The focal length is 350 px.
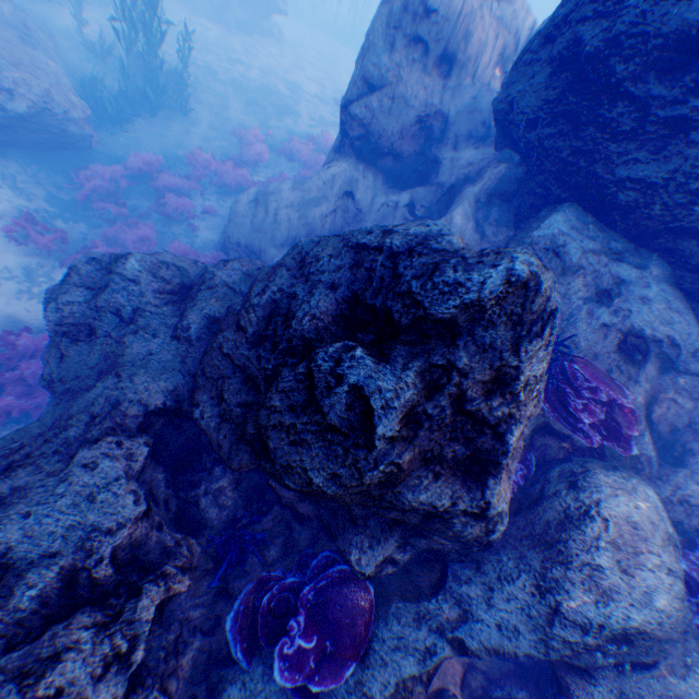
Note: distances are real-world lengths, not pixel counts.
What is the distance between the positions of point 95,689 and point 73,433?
87.3 inches

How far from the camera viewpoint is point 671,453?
17.0 feet

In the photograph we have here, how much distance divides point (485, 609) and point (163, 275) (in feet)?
18.9

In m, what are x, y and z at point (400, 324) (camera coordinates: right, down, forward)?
(0.37, -0.18, 2.56)

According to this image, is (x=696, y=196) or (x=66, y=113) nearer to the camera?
(x=696, y=196)

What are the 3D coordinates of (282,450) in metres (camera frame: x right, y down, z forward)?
(-0.52, 0.78, 2.68)

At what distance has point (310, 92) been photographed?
2141 centimetres

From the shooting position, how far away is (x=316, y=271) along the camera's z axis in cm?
328

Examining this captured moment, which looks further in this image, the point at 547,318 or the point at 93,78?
the point at 93,78

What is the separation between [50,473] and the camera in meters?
3.14

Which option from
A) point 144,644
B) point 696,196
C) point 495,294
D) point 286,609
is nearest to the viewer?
point 495,294

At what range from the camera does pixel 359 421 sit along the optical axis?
7.98 ft

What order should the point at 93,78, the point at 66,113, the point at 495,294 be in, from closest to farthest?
the point at 495,294 → the point at 66,113 → the point at 93,78

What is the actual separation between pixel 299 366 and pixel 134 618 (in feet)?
7.16

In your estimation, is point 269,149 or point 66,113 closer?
point 66,113

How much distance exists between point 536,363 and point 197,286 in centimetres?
430

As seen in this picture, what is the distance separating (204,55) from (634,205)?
22.9 meters

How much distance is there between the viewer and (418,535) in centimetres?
353

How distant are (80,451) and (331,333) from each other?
259 centimetres

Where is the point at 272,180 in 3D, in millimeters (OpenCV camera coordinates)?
(-3071, -6729, 13938)

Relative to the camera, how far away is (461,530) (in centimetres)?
309

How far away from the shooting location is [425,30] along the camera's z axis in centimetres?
767

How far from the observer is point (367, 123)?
27.6 feet
